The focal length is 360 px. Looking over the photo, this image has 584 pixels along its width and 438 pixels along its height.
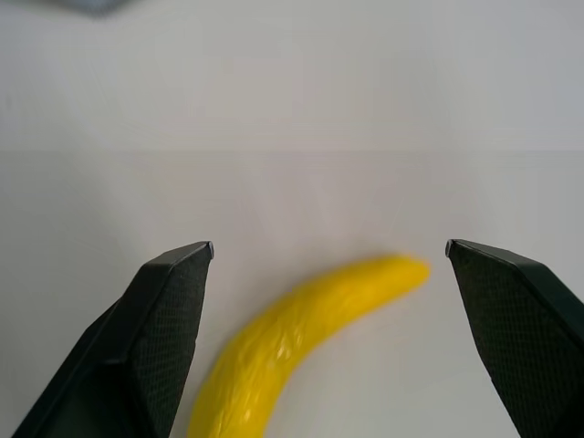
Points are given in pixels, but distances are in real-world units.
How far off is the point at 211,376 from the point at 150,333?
9.1cm

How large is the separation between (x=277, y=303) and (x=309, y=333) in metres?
0.020

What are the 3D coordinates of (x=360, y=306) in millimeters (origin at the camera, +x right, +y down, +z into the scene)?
(32, 38, 156)

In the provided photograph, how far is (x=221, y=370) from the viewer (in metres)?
0.141

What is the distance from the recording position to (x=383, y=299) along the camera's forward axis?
0.161 meters

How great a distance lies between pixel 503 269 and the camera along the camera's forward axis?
7.5cm

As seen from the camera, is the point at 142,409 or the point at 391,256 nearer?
the point at 142,409

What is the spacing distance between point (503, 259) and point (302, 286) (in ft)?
0.320

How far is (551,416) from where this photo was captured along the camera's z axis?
61mm

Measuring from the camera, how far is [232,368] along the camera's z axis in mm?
140

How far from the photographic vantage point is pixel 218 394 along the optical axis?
0.136m

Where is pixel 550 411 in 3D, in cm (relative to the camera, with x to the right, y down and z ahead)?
(4.5, 3.3, 6.1)

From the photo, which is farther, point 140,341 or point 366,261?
point 366,261

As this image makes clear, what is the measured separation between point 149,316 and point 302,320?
94 mm

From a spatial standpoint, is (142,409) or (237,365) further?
(237,365)

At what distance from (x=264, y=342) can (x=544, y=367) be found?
3.98 inches

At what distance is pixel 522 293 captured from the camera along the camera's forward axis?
0.068 m

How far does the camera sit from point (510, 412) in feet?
0.238

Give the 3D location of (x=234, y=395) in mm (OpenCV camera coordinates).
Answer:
(-20, 67, 135)

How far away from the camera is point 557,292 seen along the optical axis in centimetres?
6.5

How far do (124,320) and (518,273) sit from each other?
7.4 centimetres
